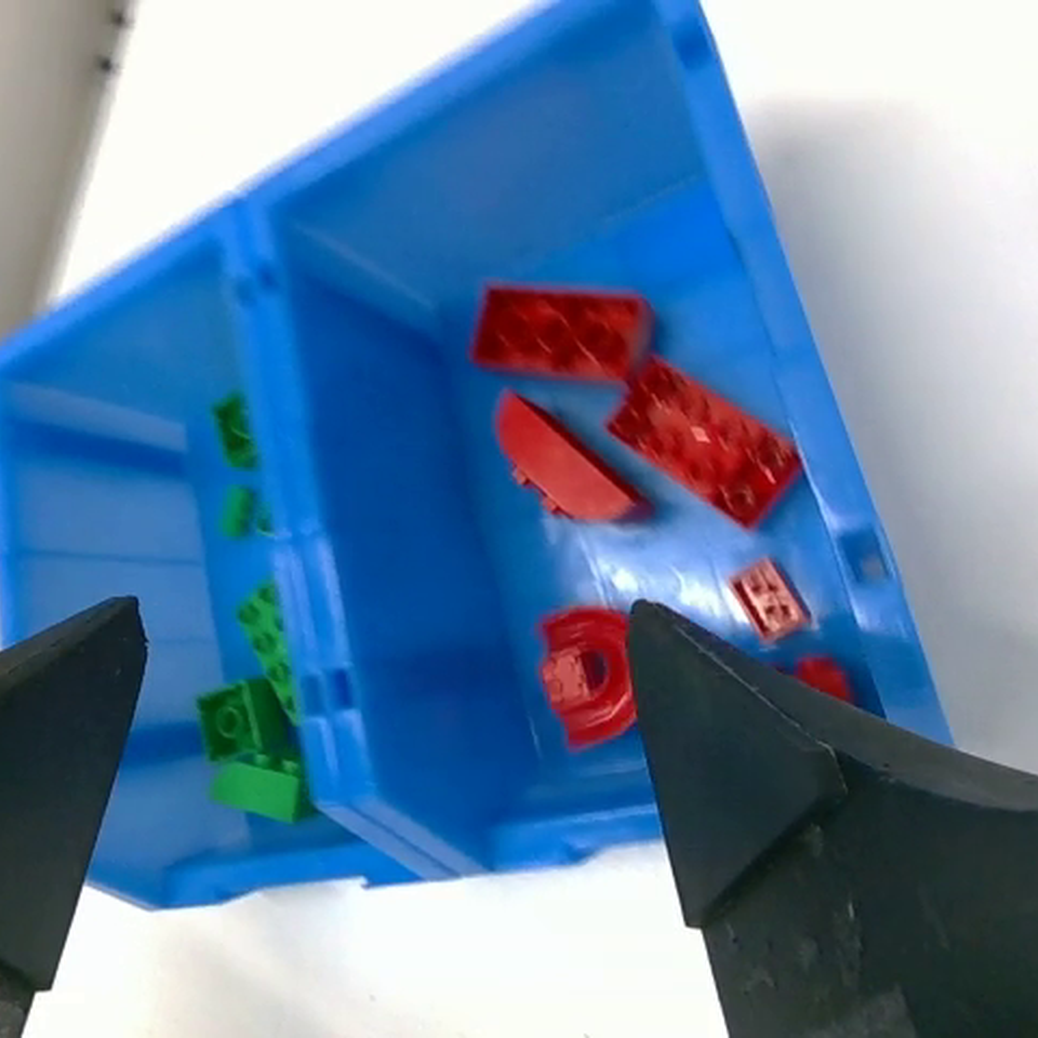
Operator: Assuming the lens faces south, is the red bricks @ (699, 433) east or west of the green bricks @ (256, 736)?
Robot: West
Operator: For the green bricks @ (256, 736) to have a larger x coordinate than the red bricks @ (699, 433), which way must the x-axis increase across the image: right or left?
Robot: Left
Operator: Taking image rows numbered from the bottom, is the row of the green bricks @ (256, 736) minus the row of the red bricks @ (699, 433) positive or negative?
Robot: Negative
